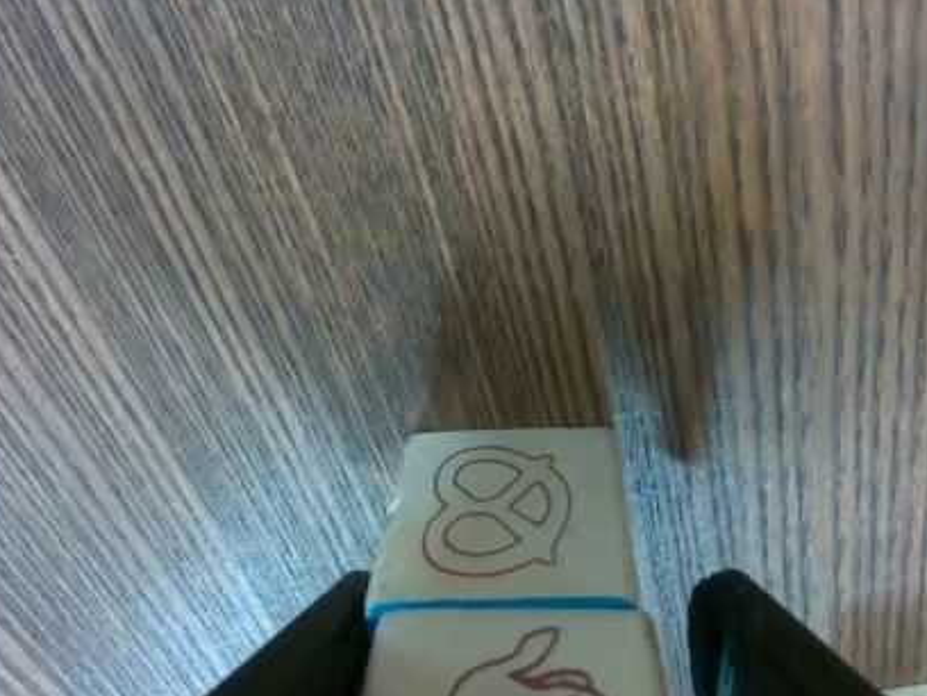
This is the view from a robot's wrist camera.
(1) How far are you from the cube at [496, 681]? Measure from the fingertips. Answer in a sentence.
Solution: From the fingertips, the distance to the cube at [496, 681] comes to 27 millimetres.
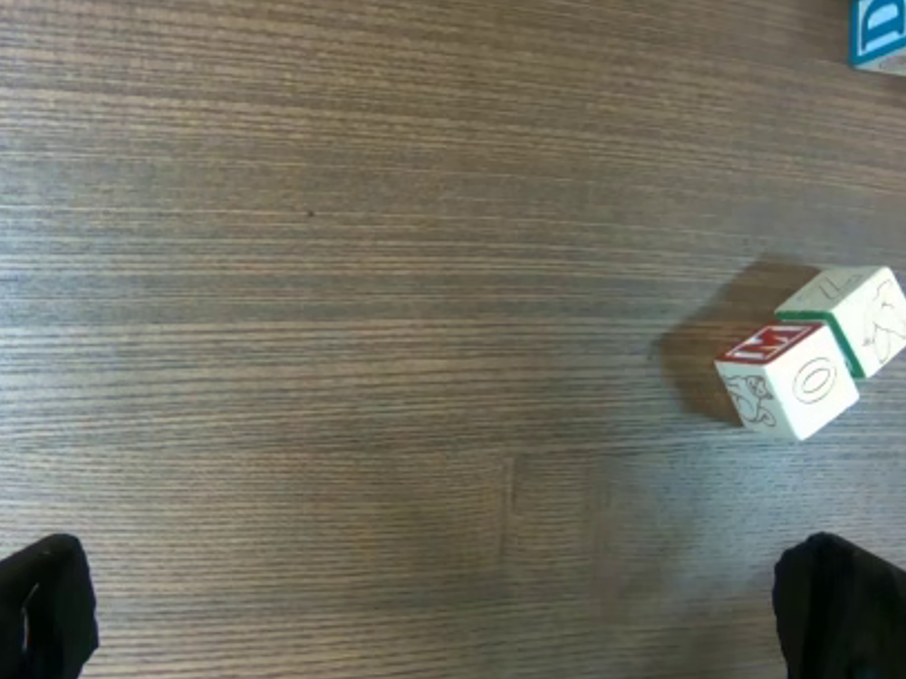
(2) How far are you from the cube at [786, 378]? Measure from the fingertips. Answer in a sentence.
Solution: From the fingertips, the distance to the cube at [786, 378] comes to 187 millimetres.
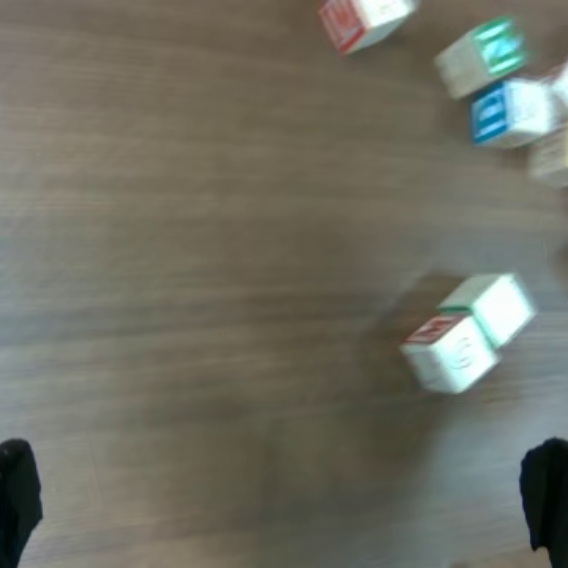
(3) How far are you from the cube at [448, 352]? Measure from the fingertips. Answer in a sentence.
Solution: From the fingertips, the distance to the cube at [448, 352] comes to 183 millimetres.
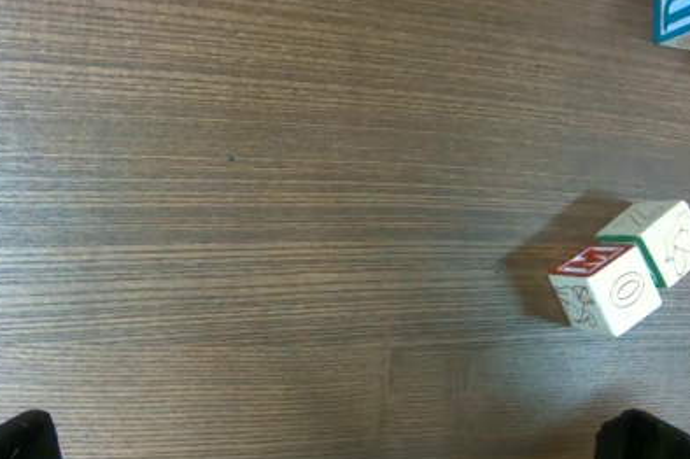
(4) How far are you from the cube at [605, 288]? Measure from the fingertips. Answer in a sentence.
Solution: From the fingertips, the distance to the cube at [605, 288] comes to 187 millimetres.
